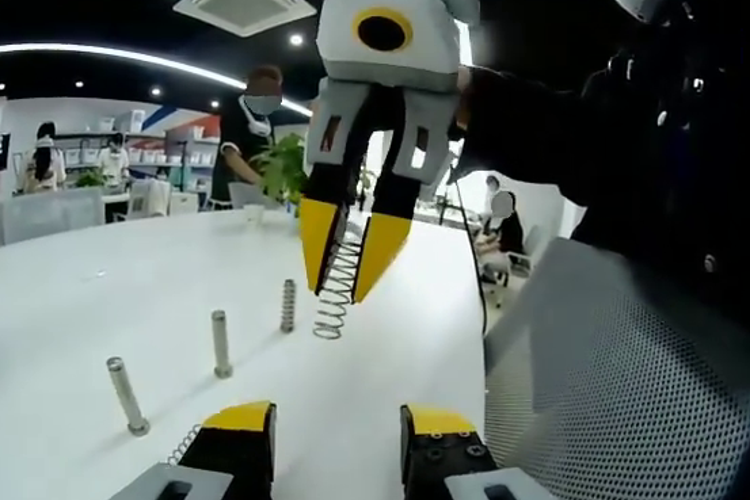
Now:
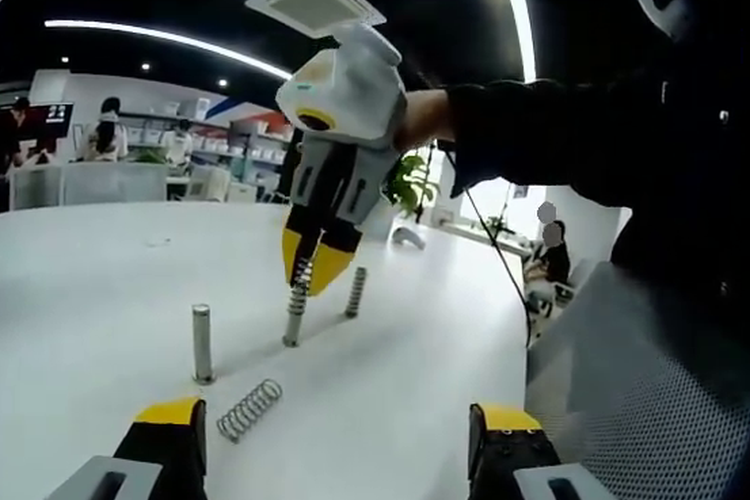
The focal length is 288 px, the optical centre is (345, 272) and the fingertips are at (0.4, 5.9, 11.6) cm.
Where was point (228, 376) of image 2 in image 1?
[164, 420]
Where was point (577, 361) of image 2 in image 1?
[537, 347]
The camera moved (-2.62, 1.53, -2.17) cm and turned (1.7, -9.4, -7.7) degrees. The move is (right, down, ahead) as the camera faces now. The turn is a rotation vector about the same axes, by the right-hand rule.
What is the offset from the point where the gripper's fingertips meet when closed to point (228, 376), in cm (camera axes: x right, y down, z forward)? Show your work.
Match in image 1: (164, 420)
Lens distortion: too large to triangulate
Estimated depth ≈ 18.9 cm
Right of the camera ≈ -8.6 cm
Down from the camera ≈ 7.6 cm
Offset = (right, down, depth) - fingertips = (-8.6, 7.6, 18.9) - (0.4, 5.9, 11.6) = (-9.0, 1.7, 7.3) cm
Between the fingers? no
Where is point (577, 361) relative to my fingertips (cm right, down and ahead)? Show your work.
Match in image 1: (537, 347)
Lens distortion: too large to triangulate
Estimated depth ≈ 21.4 cm
Right of the camera ≈ 23.8 cm
Down from the camera ≈ 9.1 cm
Offset = (right, down, depth) - fingertips = (23.8, 9.1, 21.4) - (0.4, 5.9, 11.6) = (23.4, 3.2, 9.8) cm
Between the fingers? no
